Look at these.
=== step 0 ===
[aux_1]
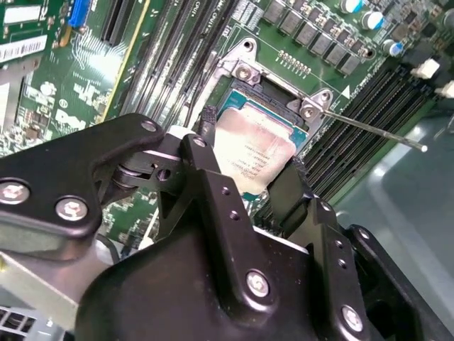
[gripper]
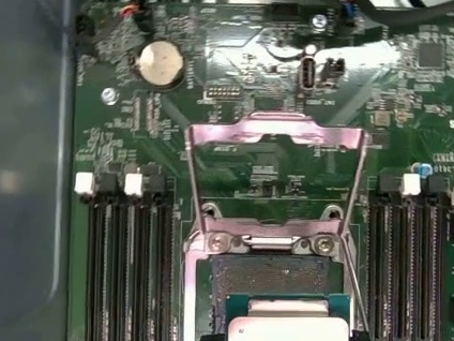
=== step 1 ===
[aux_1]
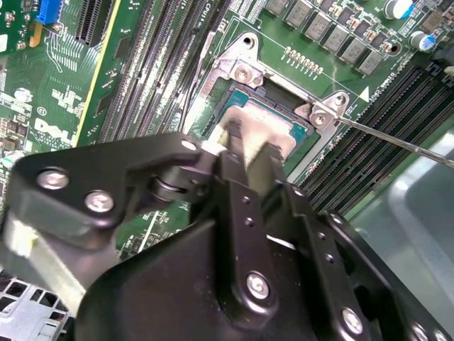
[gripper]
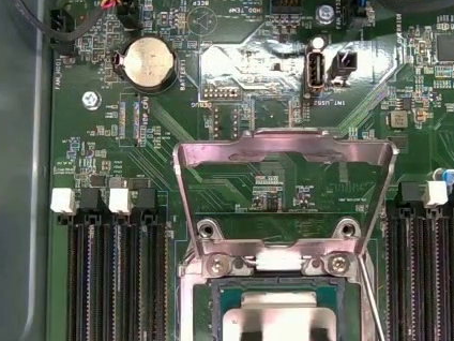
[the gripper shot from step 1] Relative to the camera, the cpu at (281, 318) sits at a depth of 6.1 inches.
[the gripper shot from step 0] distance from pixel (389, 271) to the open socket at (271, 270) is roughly 2.1 inches
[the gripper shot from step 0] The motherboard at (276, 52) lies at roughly 7.6 inches from the camera.
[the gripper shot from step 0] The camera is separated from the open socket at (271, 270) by 7.3 inches.
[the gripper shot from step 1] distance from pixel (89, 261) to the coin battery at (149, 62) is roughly 3.2 inches
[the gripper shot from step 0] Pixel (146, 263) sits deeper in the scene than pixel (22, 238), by 1.1 inches.
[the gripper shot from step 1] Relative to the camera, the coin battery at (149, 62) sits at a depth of 6.7 inches.
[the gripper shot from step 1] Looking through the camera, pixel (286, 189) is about 6.6 inches away.
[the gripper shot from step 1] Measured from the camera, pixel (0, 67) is 5.8 inches away.
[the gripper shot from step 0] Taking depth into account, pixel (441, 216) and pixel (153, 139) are 5.2 inches apart.
